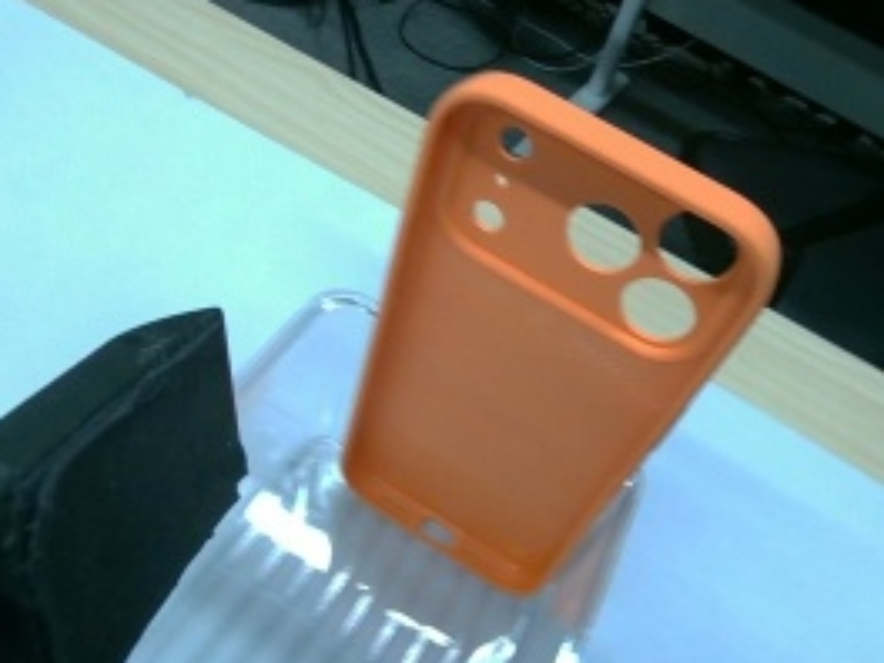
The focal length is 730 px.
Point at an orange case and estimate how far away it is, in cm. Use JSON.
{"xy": [524, 396], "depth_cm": 18.5}
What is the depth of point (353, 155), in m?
0.381
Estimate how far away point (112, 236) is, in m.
0.281
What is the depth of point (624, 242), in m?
0.392
